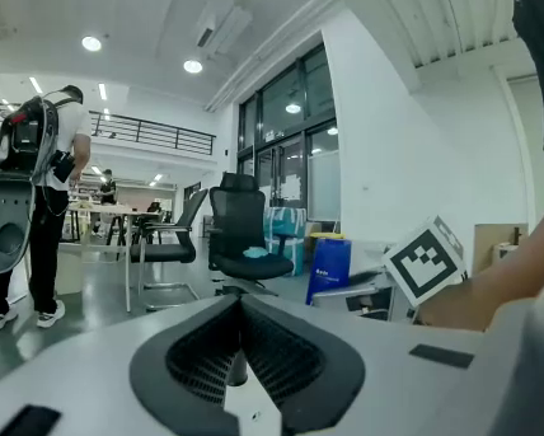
Please tell me the depth of the spot at pixel 117,287 as seen from the camera. (in cm)
137
whats closer to the camera the spot at pixel 80,207 or the spot at pixel 254,48
spot at pixel 80,207
I want the one farther from the camera, the spot at pixel 326,184 or the spot at pixel 253,129.
spot at pixel 253,129
distance camera the spot at pixel 256,150
(in cm)
473
What distance is the spot at pixel 132,132 from the camera at, in cm?
430
What's the length of the vector from the spot at pixel 117,287 to the spot at pixel 256,150, in cm?
426
Taking depth into account, what's the distance between the spot at pixel 132,132 and the spot at pixel 253,129, in cm?
356
